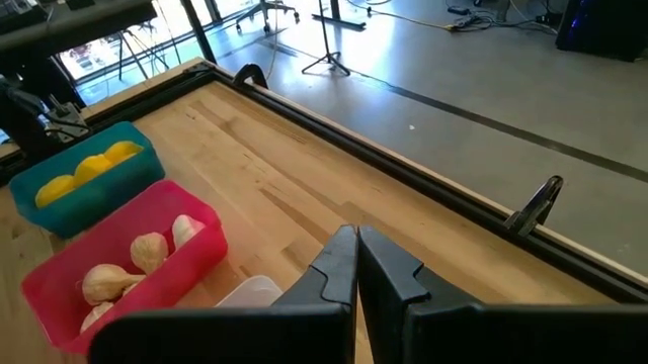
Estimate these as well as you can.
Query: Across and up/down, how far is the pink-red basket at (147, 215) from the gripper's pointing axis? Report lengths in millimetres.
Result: 253 millimetres left; 136 millimetres down.
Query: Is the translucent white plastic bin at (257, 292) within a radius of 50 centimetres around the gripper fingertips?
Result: Yes.
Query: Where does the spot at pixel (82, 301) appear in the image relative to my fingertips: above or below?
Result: Below.
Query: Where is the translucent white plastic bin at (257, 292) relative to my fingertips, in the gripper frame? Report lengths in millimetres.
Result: 79 millimetres left; 147 millimetres down; 153 millimetres forward.
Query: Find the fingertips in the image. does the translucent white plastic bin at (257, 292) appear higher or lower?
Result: Lower.
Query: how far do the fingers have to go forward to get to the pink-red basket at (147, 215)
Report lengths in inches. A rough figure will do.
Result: About 11 inches.
